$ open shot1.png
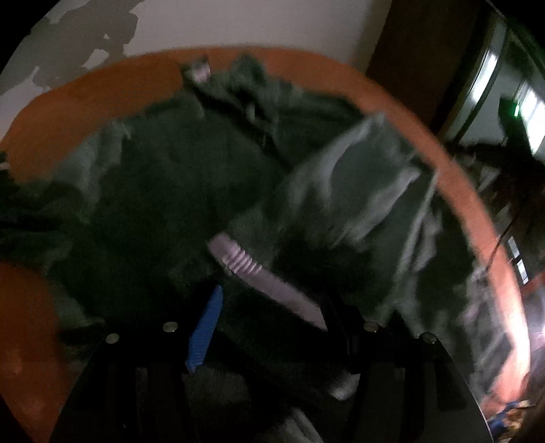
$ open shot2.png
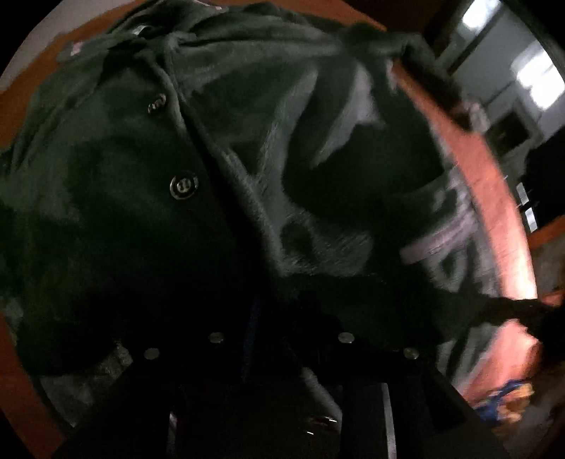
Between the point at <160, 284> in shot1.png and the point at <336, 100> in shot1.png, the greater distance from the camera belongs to the point at <336, 100> in shot1.png.
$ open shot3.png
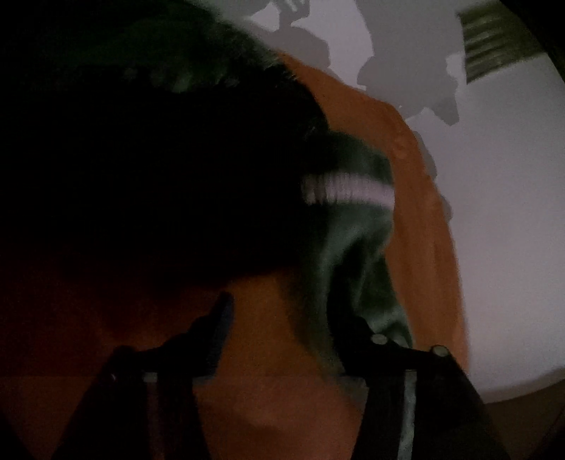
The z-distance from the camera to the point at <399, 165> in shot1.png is 261 millimetres.
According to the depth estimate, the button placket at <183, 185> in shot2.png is 124 millimetres from the camera.
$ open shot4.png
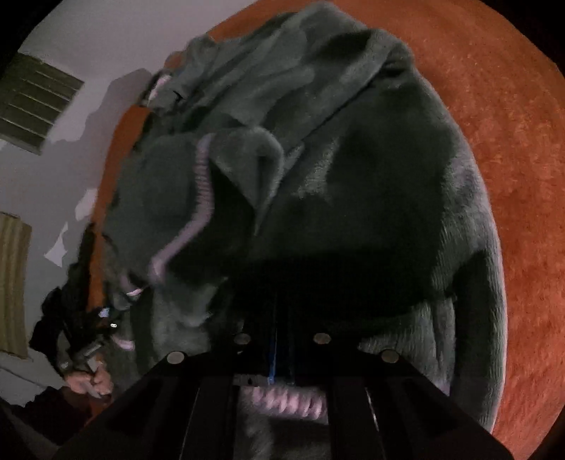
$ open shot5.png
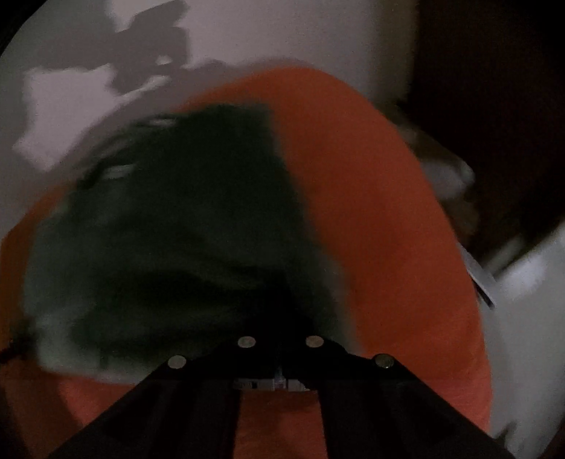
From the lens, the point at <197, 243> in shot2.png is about 119 millimetres away.
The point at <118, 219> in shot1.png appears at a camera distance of 162 millimetres.
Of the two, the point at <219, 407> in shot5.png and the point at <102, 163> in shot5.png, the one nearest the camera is the point at <219, 407> in shot5.png.
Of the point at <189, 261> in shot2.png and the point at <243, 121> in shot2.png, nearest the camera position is the point at <189, 261> in shot2.png.
